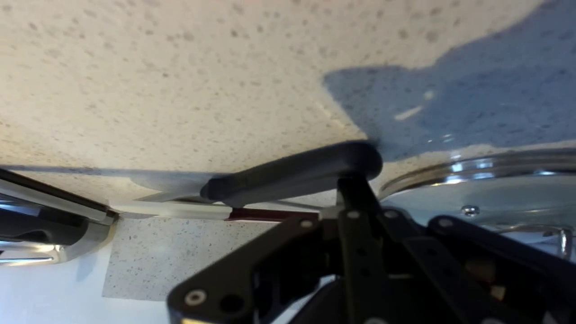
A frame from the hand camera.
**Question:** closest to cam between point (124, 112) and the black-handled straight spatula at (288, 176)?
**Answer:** Point (124, 112) is closer.

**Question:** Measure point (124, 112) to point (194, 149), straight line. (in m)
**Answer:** They're about 0.046m apart.

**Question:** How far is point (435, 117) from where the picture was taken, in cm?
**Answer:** It's roughly 13.3cm from the lens.

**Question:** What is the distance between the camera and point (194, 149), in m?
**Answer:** 0.185m from the camera.

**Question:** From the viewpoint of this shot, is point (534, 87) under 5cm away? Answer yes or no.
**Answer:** No

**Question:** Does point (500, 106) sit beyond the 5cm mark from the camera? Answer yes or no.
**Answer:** Yes

